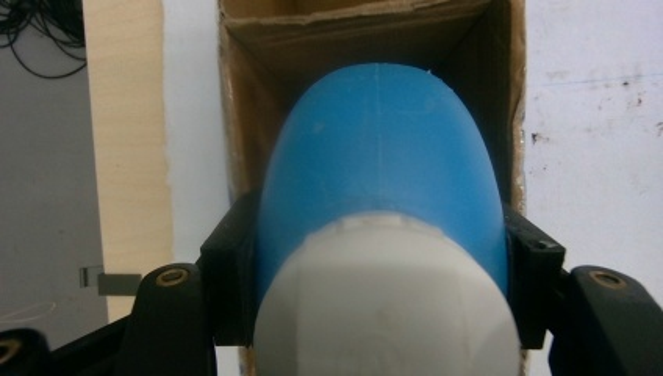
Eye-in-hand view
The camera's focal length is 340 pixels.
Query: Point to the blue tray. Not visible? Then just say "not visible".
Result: not visible
Query: When you look at this photo, can you tell me which of the two, the surface at (91, 68) or the white cap at pixel (387, 301), is positioned farther away from the camera that took it? Not visible? Then just say "not visible".
Result: the surface at (91, 68)
Query: distance camera the surface at (548, 169)
Result: around 26.2 centimeters
